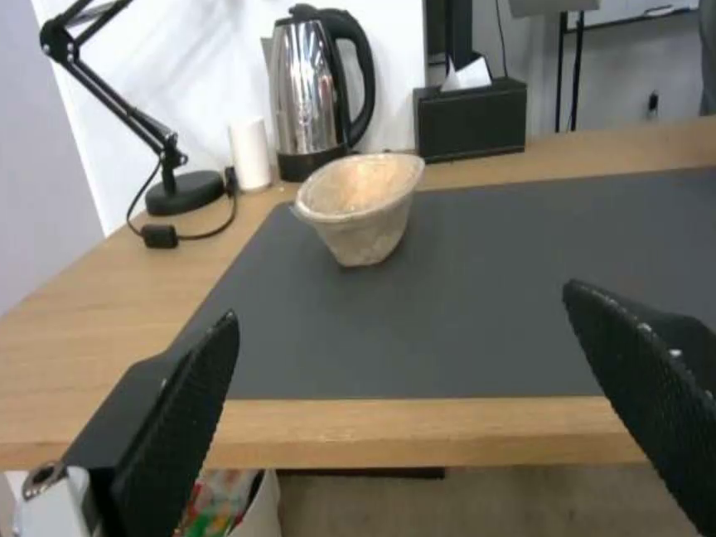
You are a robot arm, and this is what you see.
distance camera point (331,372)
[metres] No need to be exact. 0.33 metres
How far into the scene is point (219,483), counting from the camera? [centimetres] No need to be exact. 83 centimetres
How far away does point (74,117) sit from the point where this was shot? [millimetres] 937 millimetres
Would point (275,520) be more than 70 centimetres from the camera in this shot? Yes
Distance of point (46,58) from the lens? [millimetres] 892 millimetres
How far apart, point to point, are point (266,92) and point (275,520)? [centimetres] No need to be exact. 82 centimetres
